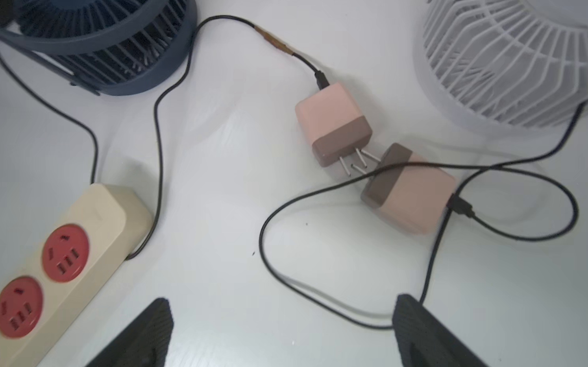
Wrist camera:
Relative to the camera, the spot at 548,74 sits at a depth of 15.0 centimeters.
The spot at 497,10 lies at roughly 15.2 centimeters from the camera.
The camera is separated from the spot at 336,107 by 19.2 centimeters.
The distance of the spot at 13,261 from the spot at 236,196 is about 20.3 centimeters.
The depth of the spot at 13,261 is 22.1 centimeters.
